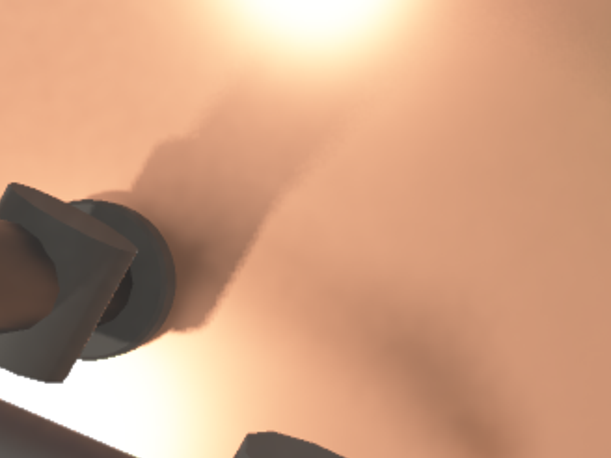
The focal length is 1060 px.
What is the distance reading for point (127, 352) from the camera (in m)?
0.890

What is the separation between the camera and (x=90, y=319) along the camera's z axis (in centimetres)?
75.9

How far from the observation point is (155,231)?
88.4cm

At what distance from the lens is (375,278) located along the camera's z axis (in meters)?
0.873

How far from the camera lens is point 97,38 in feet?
2.995

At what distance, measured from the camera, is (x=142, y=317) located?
86.5 cm

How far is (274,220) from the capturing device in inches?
34.92

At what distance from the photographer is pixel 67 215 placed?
0.766 m
